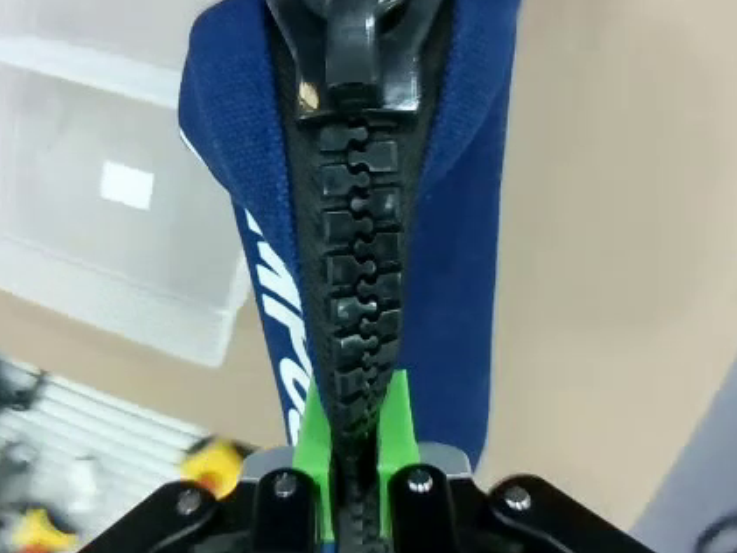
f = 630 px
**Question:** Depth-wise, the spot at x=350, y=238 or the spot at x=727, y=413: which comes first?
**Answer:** the spot at x=350, y=238

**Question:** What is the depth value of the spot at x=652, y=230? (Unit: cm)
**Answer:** 53.7 cm

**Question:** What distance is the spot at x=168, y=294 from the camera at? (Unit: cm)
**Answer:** 59.1 cm

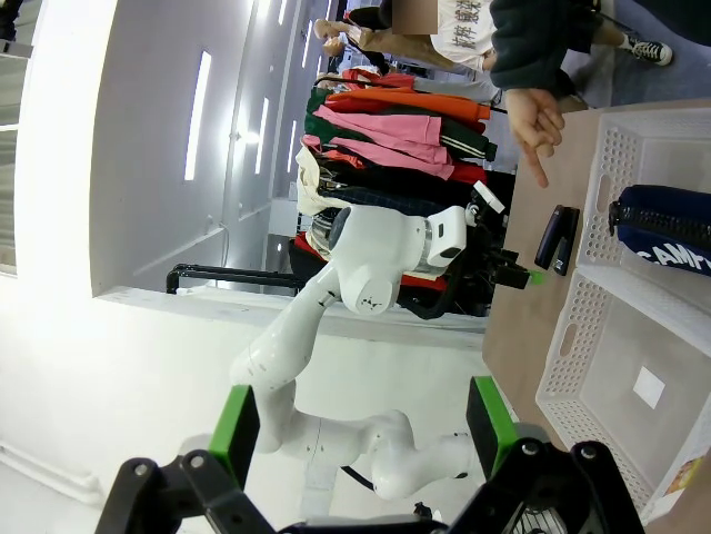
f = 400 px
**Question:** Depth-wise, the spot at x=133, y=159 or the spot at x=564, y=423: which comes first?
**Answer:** the spot at x=564, y=423

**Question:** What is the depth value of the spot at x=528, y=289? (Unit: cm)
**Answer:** 77.5 cm

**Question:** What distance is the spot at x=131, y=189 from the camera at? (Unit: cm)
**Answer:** 208.1 cm

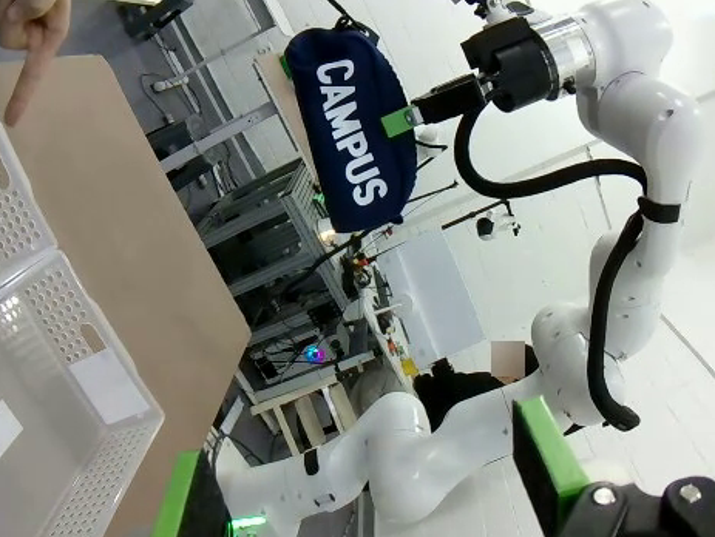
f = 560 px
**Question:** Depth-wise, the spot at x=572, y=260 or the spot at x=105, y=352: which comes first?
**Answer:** the spot at x=105, y=352

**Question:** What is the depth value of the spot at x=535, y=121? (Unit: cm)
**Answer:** 337.9 cm

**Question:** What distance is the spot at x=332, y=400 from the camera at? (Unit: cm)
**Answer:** 281.8 cm

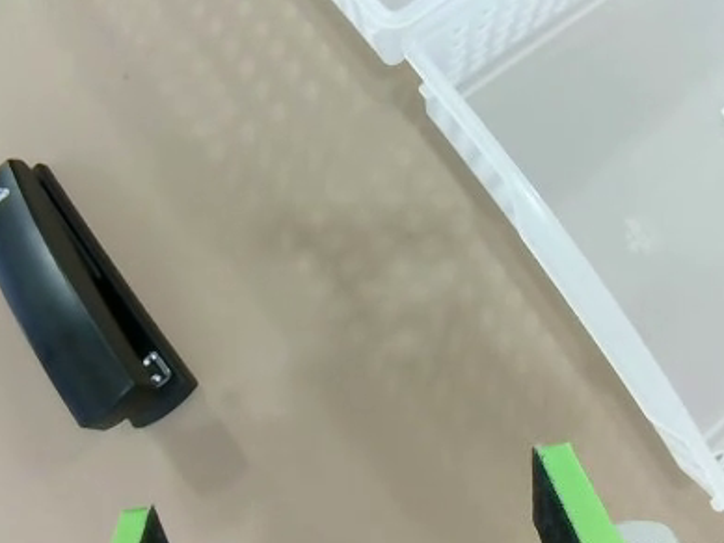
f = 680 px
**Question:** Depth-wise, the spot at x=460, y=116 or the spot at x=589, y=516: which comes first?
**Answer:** the spot at x=589, y=516

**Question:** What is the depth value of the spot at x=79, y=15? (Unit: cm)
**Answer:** 27.6 cm

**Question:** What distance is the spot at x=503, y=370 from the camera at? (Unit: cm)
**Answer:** 26.8 cm

